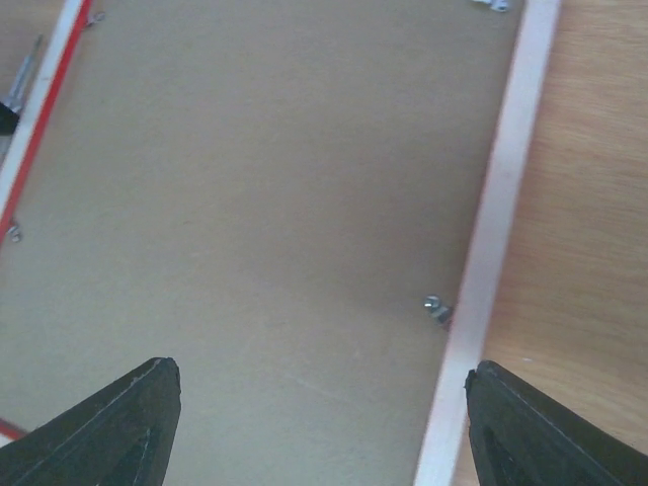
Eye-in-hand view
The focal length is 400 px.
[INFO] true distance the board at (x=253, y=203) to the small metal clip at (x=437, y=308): 12 cm
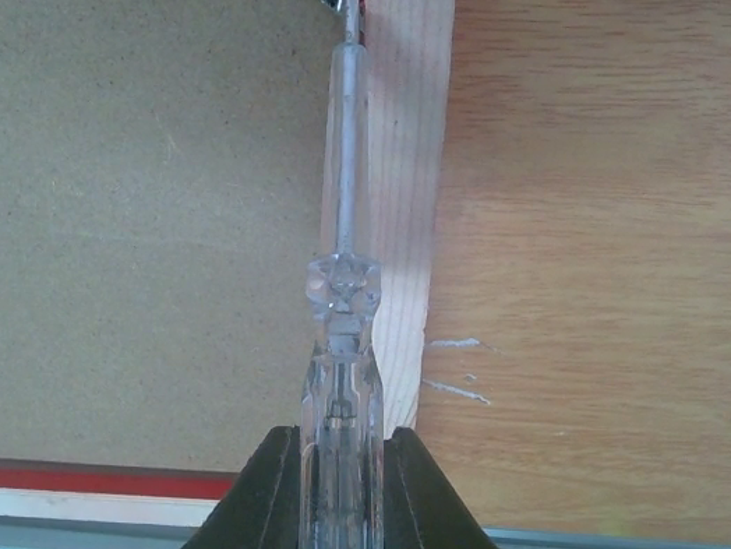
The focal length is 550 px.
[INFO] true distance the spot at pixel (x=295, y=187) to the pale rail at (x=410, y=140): 3 cm
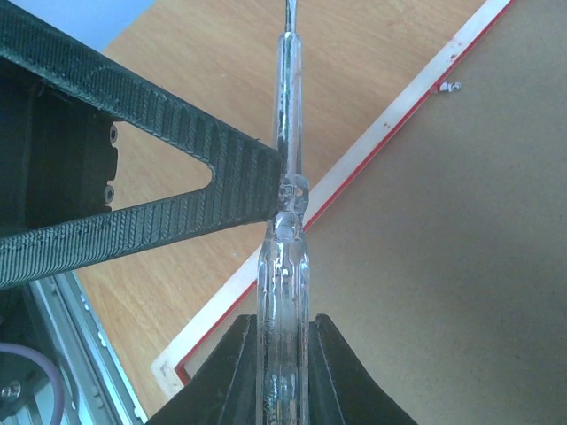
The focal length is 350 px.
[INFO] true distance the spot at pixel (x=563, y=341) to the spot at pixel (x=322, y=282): 13 cm
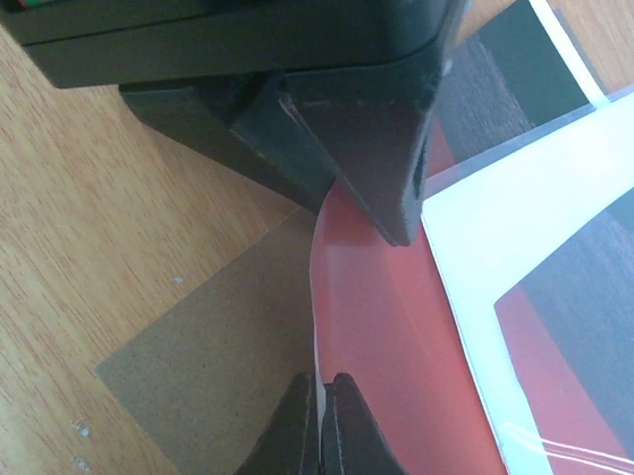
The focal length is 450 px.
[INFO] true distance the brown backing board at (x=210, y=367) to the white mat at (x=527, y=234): 16 cm
